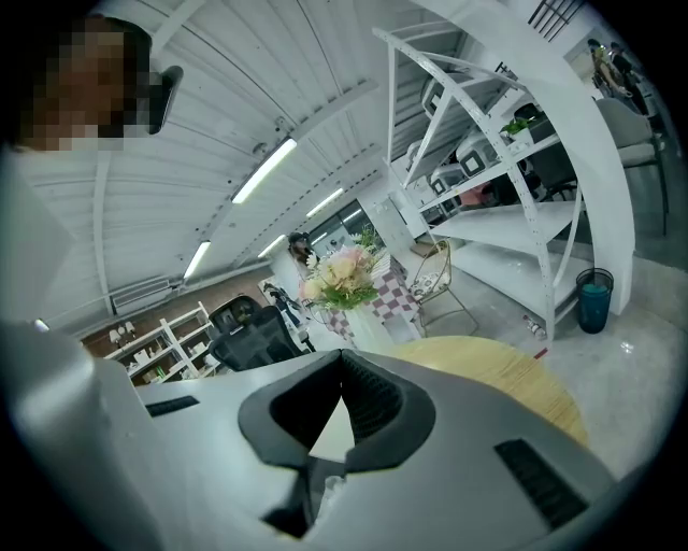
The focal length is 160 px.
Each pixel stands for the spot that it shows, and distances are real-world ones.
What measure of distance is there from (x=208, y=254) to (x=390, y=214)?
5.270m

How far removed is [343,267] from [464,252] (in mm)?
2455

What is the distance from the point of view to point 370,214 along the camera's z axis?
507.7cm

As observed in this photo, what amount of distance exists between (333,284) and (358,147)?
3969mm

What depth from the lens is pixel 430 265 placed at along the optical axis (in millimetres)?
2824

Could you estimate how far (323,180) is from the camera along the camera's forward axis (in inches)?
147.96

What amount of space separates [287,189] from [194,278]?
3448 millimetres

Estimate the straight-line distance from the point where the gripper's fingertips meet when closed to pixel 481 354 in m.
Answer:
0.358

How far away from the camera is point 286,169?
259.8cm

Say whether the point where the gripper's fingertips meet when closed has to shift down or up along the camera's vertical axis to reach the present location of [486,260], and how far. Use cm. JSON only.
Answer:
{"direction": "up", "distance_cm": 15.7}

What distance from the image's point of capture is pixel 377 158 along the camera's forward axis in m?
3.949

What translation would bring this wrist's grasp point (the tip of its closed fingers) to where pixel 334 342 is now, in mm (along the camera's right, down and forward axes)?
(-140, 1080, 2297)

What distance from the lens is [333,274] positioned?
0.304m

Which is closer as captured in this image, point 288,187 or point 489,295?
point 489,295

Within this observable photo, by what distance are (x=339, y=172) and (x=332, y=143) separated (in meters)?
1.076

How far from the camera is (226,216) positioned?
2.355 metres

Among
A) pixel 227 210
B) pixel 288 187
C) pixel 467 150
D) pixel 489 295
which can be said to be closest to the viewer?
pixel 467 150

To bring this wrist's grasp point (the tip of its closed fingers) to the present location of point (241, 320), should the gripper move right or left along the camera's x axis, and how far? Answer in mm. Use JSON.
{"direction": "left", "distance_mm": 594}

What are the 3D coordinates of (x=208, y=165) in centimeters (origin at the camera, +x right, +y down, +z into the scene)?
(-169.1, -130.5, 143.9)

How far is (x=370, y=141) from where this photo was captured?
3.070 metres

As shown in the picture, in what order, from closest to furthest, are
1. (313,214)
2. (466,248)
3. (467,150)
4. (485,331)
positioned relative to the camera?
(467,150) → (485,331) → (466,248) → (313,214)

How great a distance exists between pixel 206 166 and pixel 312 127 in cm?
145.2

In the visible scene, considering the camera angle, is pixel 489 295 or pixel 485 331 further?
pixel 489 295

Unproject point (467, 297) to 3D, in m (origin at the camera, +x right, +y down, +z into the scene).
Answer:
(1.285, 0.286, 1.448)

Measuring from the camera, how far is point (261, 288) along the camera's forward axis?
5208mm

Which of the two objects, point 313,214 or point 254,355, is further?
point 313,214

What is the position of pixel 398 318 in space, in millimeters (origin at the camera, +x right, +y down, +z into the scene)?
(453, 401, 1293)
